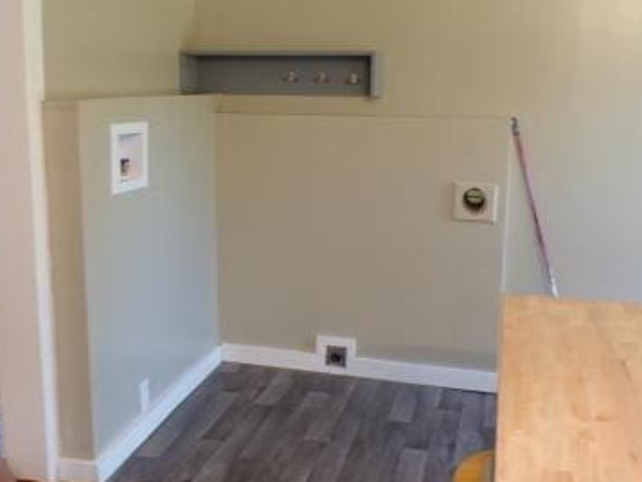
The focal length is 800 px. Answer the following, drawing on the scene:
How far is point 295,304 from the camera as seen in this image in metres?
3.86

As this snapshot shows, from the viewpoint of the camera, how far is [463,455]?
3.11 metres

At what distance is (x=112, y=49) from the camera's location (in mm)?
3025

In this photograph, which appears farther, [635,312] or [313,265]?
[313,265]

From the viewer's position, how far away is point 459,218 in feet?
11.7

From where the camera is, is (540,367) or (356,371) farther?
(356,371)

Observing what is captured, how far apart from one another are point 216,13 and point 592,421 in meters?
2.92

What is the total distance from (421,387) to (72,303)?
5.69ft

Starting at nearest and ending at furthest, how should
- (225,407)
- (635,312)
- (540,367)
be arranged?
(540,367) → (635,312) → (225,407)

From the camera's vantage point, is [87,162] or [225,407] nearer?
[87,162]

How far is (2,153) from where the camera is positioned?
8.36ft

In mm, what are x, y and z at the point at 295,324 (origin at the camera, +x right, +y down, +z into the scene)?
(-122, 405, 3885)

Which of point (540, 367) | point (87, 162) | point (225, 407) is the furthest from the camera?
point (225, 407)

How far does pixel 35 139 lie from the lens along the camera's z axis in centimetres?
256

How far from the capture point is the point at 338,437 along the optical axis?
324 centimetres

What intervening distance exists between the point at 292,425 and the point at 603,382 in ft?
6.54

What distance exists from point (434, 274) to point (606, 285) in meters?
0.76

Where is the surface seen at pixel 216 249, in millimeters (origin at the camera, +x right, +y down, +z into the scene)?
(-506, 39, 3878)

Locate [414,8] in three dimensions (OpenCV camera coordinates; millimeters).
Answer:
(414, -1031, 3521)

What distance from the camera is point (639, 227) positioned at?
11.4 feet

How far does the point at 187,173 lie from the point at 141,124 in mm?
529

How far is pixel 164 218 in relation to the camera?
10.7ft

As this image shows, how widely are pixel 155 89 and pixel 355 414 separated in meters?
1.64
